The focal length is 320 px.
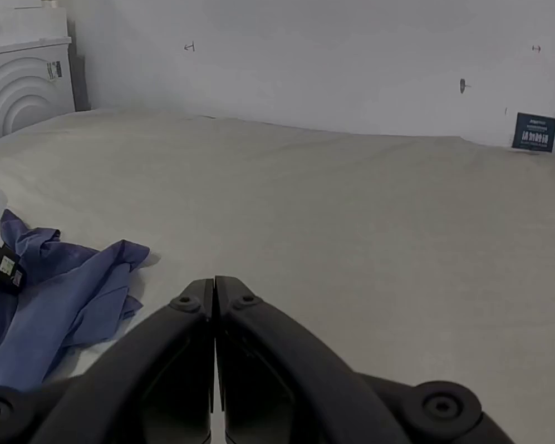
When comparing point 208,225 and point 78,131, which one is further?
point 78,131

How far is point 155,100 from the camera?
1.181 metres

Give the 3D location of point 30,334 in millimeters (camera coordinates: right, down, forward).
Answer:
(-239, 133, 249)

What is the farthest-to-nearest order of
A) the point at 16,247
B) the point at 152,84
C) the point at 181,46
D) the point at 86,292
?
1. the point at 152,84
2. the point at 181,46
3. the point at 16,247
4. the point at 86,292

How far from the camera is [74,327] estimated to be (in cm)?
28.4

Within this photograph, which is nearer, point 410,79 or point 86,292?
point 86,292

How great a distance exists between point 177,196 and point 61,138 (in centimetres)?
56.6

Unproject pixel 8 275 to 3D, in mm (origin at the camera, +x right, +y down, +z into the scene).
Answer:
(-304, 85, 279)

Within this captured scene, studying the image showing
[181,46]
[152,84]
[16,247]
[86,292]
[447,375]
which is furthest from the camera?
[152,84]

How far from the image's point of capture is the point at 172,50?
1.045m

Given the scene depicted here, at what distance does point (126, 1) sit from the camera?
3.199 ft

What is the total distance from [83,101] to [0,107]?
537 mm

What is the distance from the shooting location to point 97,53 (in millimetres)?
1140

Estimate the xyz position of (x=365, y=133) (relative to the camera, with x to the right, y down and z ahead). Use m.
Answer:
(0.303, -0.285, 1.019)

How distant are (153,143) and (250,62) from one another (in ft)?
1.561

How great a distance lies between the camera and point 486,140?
911mm

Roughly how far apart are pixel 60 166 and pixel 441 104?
1.114m

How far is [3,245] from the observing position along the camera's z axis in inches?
10.73

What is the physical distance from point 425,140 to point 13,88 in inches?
58.29

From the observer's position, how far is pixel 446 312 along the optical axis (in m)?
0.345

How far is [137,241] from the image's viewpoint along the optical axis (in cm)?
43.0

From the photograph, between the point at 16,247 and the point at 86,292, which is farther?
the point at 16,247

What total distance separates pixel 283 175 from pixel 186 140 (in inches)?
13.12
